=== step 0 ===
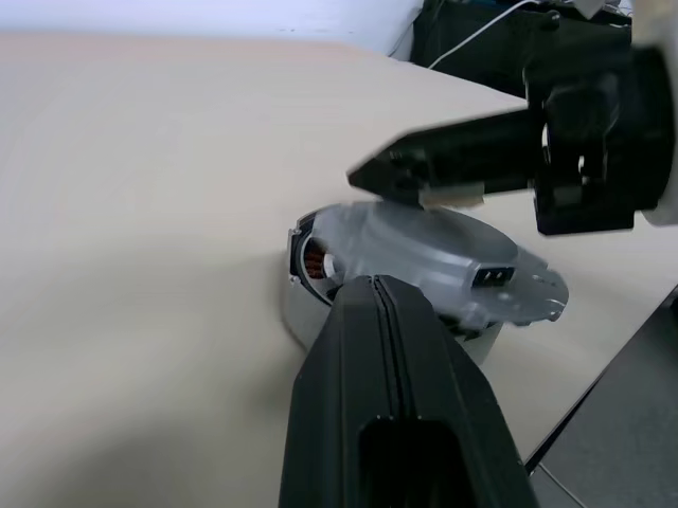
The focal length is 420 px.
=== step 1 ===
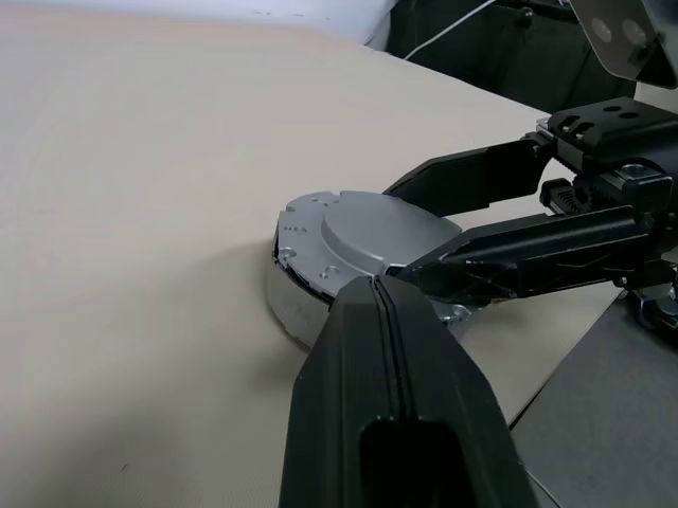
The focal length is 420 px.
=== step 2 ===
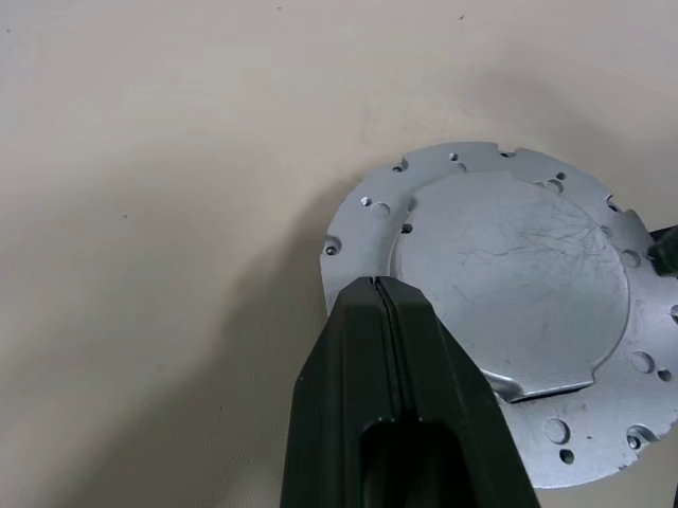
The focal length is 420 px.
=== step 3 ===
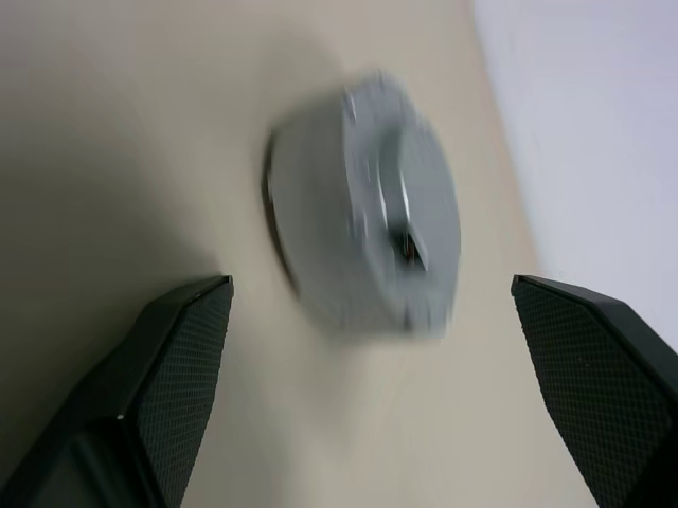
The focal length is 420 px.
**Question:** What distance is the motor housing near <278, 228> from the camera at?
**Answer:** 120 mm.

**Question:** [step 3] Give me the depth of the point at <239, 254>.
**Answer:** 106 mm.

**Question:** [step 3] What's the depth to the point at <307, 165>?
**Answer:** 110 mm.

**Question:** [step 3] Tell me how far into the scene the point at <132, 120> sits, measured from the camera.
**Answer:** 88 mm.

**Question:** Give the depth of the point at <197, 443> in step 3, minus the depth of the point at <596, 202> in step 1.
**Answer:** -65 mm.

